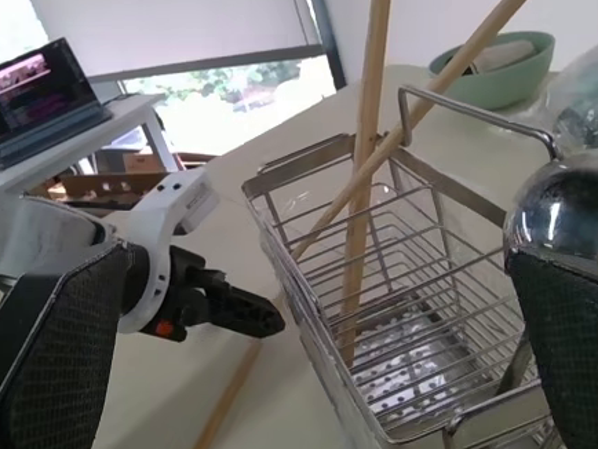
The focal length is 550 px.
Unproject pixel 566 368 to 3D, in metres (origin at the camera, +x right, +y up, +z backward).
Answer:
(0.041, -0.022, -0.089)

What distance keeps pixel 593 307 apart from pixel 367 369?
0.28 metres

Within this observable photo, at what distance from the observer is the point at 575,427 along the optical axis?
86 millimetres

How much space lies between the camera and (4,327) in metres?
0.06

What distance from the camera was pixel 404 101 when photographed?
26.7cm

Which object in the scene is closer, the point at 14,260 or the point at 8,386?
the point at 8,386

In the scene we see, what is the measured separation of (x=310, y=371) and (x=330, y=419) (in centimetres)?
4.5

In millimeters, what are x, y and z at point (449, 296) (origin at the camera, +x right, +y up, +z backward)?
(92, -45, -350)

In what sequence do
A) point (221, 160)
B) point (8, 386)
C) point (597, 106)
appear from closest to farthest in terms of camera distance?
1. point (8, 386)
2. point (597, 106)
3. point (221, 160)

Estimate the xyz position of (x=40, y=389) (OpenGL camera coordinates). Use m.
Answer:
(-0.031, -0.020, -0.062)

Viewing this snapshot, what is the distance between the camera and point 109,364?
0.289 ft

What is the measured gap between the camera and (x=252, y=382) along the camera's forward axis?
37.4 centimetres

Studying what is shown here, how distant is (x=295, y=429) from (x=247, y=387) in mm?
54

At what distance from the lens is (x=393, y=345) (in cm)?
34.8

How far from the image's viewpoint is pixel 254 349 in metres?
0.40

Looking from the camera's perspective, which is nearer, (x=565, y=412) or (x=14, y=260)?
(x=565, y=412)

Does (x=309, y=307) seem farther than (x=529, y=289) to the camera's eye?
Yes

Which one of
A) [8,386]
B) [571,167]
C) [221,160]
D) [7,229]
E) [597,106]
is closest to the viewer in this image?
[8,386]

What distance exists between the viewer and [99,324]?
82 mm

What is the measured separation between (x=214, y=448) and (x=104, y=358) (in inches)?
10.89

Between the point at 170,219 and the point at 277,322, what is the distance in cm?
10.8

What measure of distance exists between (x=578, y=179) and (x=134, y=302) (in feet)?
0.81

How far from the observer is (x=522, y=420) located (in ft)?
0.45
